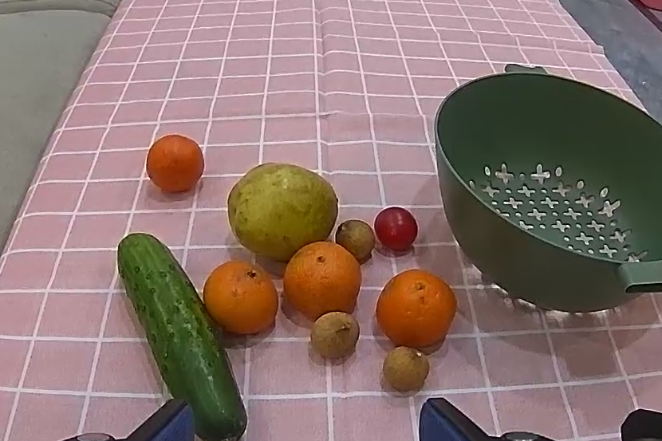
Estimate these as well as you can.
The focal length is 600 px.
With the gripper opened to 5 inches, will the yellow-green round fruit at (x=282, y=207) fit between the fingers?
yes
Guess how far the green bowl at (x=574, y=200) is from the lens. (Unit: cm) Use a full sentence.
The depth of the green bowl at (x=574, y=200) is 43.3 centimetres.
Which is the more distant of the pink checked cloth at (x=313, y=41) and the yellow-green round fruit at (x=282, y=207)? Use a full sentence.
As for the pink checked cloth at (x=313, y=41) and the yellow-green round fruit at (x=282, y=207), the farther away is the pink checked cloth.
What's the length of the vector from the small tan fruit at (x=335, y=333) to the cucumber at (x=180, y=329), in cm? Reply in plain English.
Straight-line distance, the small tan fruit at (x=335, y=333) to the cucumber at (x=180, y=329): 8.5 centimetres.
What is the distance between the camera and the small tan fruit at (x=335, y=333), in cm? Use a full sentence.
The distance from the camera to the small tan fruit at (x=335, y=333) is 32.9 centimetres.
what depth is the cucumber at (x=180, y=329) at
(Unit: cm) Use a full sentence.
The depth of the cucumber at (x=180, y=329) is 31.4 centimetres.
